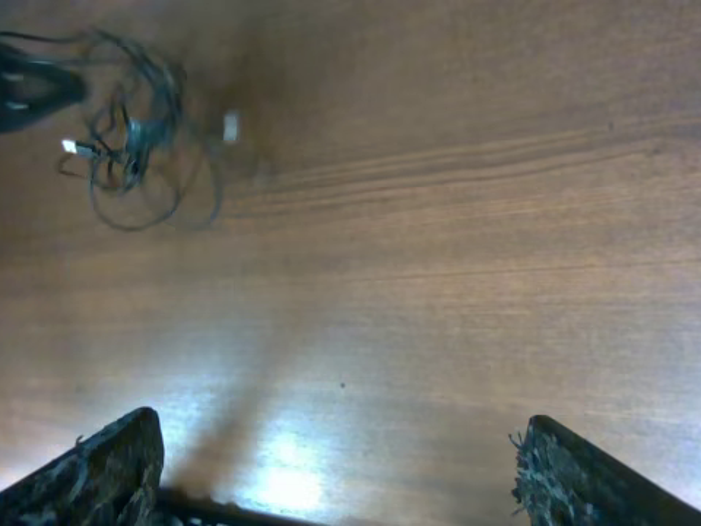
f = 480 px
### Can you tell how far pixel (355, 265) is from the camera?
429 mm

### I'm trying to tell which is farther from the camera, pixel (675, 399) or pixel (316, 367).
Pixel (316, 367)

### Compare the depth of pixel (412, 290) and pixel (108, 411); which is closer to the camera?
Pixel (412, 290)

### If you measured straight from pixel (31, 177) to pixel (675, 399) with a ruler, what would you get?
781 mm

